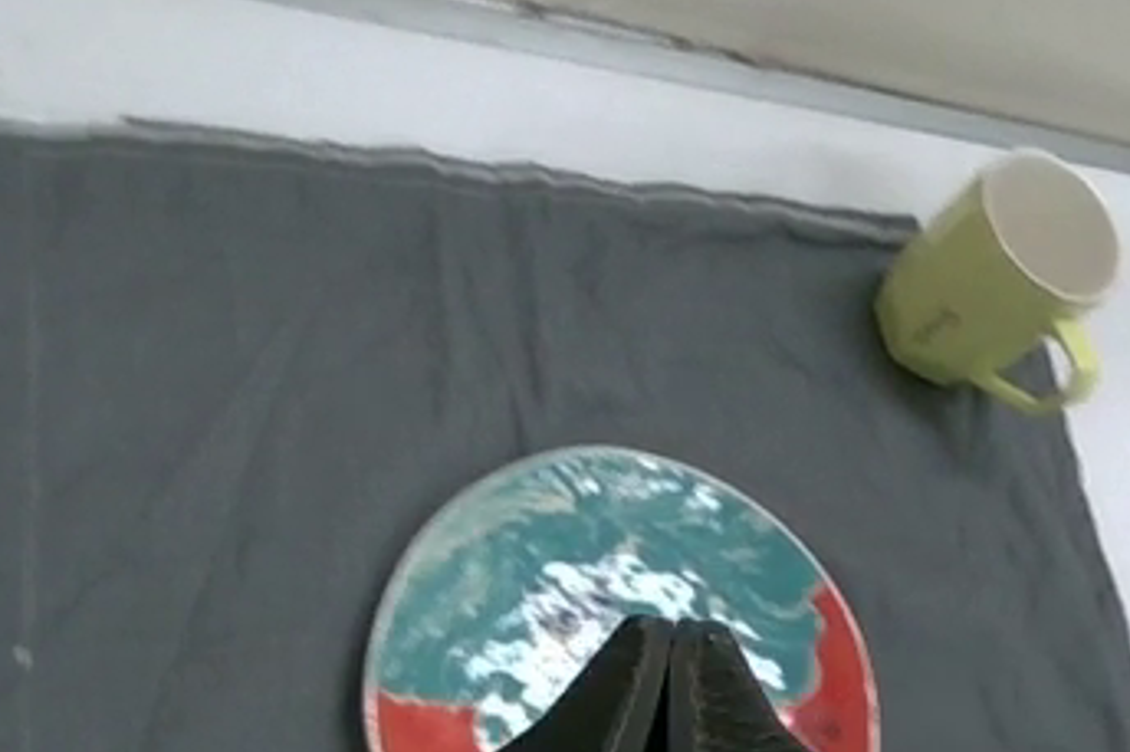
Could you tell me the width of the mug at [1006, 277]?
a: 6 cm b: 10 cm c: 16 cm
b

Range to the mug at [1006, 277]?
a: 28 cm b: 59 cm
b

